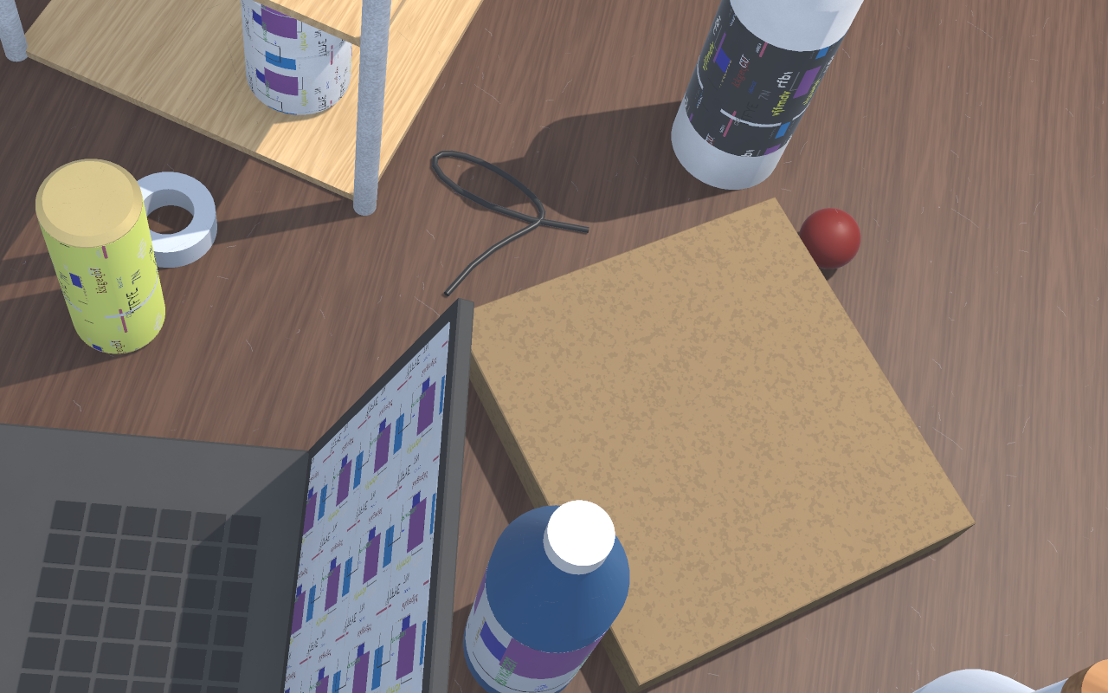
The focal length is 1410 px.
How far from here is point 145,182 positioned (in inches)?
34.00

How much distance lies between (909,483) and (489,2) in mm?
437

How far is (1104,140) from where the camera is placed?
3.338 ft

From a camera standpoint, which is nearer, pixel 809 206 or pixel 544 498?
pixel 544 498

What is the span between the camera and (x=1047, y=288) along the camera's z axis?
0.953 meters

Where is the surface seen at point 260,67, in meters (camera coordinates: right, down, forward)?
(-0.181, -0.173, 0.876)

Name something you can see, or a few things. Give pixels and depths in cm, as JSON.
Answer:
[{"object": "ball", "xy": [831, 237], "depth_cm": 90.0}, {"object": "box", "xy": [712, 434], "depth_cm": 83.5}]

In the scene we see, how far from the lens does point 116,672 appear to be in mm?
741

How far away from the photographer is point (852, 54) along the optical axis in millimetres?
1017

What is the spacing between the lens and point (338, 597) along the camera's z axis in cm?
69.5

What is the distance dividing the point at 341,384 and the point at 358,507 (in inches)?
6.26

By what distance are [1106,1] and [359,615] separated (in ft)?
2.514

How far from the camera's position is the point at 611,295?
865 millimetres

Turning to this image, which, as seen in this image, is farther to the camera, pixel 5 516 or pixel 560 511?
pixel 5 516

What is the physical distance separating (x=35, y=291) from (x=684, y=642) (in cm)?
43.2

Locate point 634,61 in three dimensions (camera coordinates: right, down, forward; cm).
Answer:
(5.6, -19.9, 98.5)

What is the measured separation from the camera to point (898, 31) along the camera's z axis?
3.389 feet

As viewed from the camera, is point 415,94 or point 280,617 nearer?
point 280,617
